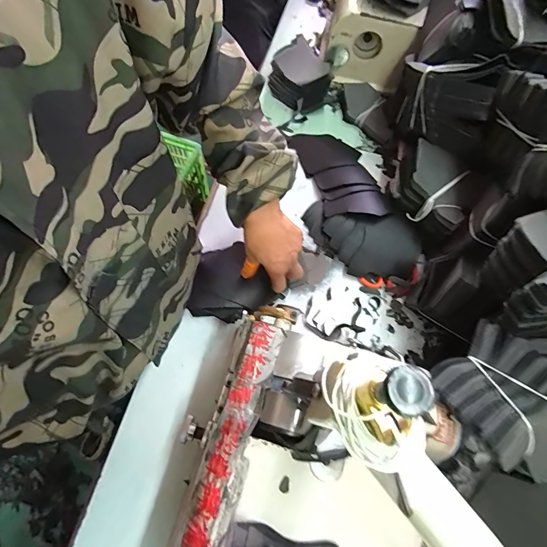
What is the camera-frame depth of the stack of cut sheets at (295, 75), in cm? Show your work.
Edge pixels: (275, 53), (322, 105)
Actual size across the line of sight ≈ 14.7 cm
Size in pixels = √((322 - 275)² + (105 - 53)²) = 70 px
Focal length ≈ 340 px
Distance = focal length × actual size / size in pixels = 340 × 14.7 / 70 = 71.4 cm
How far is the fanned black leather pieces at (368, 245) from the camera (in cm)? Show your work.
Edge pixels: (305, 225), (421, 246)
Actual size across the line of sight ≈ 20.3 cm
Size in pixels = √((421 - 305)² + (246 - 225)²) = 118 px
Distance = focal length × actual size / size in pixels = 340 × 20.3 / 118 = 58.5 cm
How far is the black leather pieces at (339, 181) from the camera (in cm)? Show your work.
Edge pixels: (288, 138), (391, 211)
Actual size across the line of sight ≈ 23.9 cm
Size in pixels = √((391 - 288)² + (211 - 138)²) = 126 px
Distance = focal length × actual size / size in pixels = 340 × 23.9 / 126 = 64.5 cm
